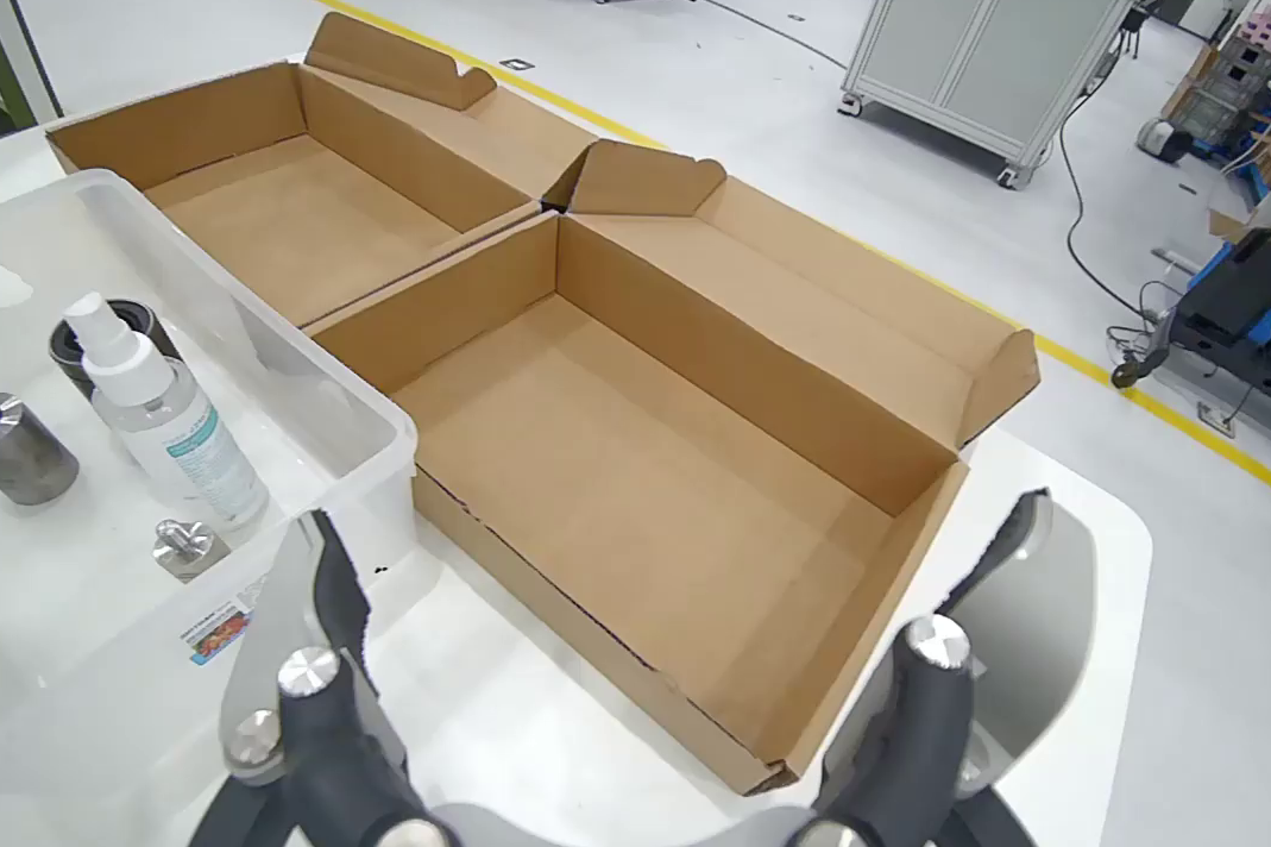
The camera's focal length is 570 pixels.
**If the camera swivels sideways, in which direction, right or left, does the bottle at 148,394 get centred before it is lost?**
left

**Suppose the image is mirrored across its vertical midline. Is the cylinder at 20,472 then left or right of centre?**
right

